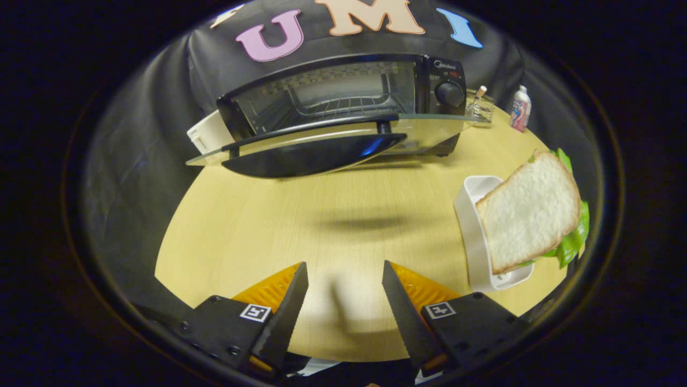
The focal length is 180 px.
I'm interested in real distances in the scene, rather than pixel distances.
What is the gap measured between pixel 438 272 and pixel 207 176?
0.635 m

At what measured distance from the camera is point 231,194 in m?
0.324

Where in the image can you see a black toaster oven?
(343, 91)

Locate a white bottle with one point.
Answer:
(519, 110)

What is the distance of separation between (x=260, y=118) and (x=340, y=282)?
304mm

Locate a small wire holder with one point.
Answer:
(480, 107)

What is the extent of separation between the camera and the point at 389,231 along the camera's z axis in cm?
20.8

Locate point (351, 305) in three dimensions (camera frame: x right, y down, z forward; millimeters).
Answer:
(4, 127, 156)

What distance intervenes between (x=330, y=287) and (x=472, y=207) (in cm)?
18.2

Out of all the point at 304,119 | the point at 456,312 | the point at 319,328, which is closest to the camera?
the point at 456,312

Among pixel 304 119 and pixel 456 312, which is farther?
pixel 304 119

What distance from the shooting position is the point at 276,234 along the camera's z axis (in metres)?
0.235

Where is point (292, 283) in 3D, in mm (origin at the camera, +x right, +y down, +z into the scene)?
(-39, 67, 107)

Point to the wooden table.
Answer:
[333, 215]

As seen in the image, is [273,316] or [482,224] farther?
[482,224]

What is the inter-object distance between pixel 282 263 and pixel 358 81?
41.9 cm

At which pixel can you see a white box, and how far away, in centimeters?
(206,134), 35.9 centimeters

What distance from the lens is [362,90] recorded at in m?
0.319

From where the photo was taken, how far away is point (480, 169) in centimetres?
24.8

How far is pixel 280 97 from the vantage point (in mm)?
278

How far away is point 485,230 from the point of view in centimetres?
13.6

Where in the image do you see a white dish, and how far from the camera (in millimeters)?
[472,236], 148 millimeters

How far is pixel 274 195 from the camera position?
290 mm
